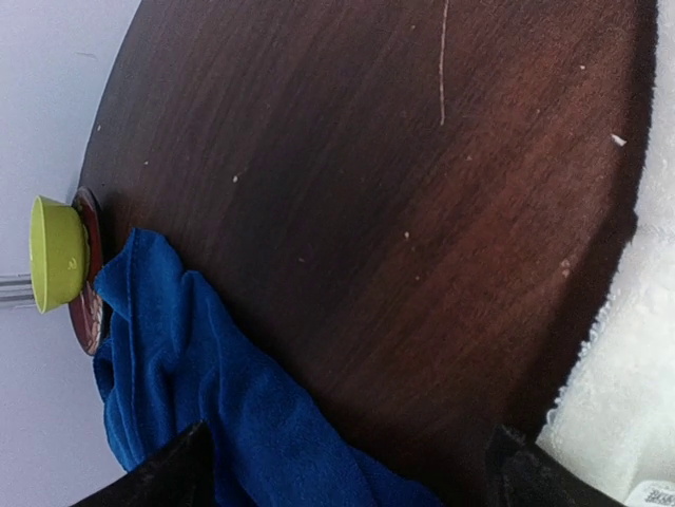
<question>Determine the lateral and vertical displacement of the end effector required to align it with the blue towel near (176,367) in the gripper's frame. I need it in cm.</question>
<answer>9.1 cm to the left, 3.1 cm down.</answer>
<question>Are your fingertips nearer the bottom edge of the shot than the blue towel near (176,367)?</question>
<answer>Yes.</answer>
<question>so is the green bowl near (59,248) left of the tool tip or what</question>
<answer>Yes.</answer>
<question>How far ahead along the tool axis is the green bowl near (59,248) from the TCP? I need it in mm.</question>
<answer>152 mm.</answer>
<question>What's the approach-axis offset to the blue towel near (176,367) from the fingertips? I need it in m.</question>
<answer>0.066 m.</answer>
